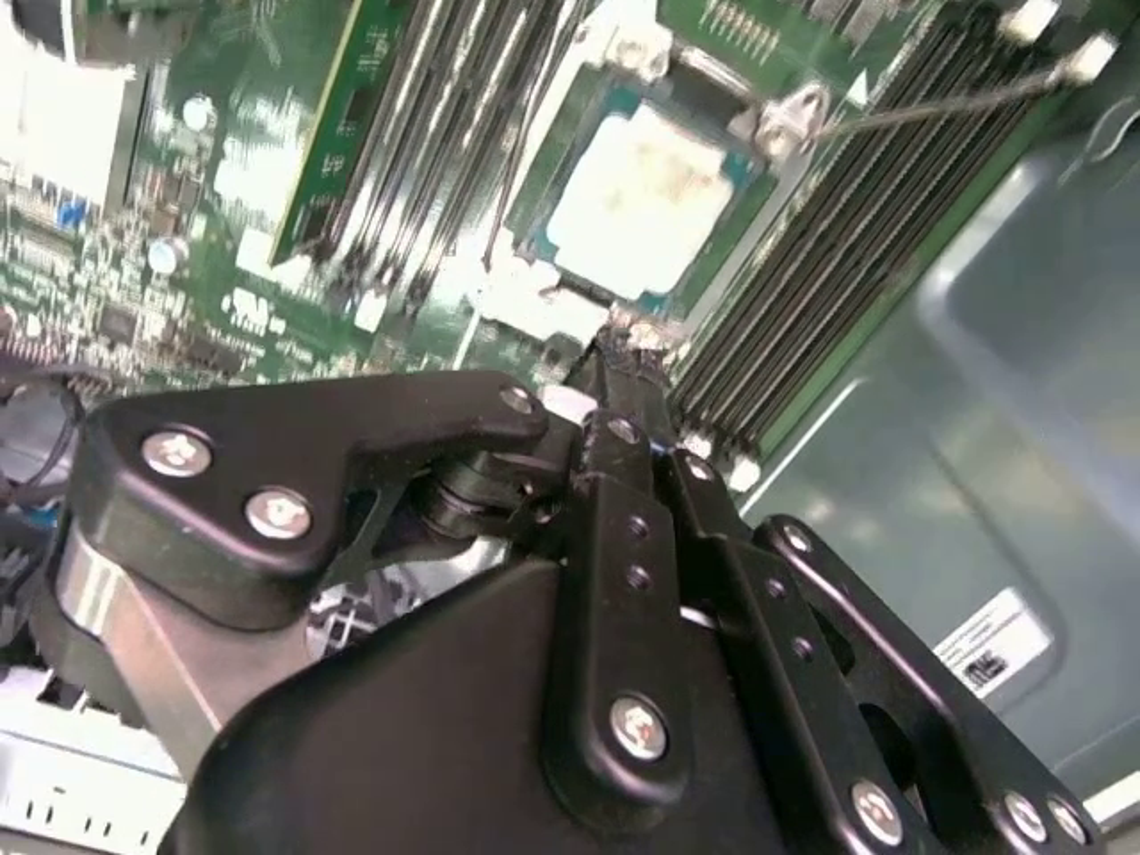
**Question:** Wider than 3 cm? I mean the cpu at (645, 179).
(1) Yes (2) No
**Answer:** 1

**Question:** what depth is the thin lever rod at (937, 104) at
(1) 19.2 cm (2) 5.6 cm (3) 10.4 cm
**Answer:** 1

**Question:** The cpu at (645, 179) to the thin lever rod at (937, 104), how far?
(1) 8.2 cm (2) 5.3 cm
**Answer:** 1

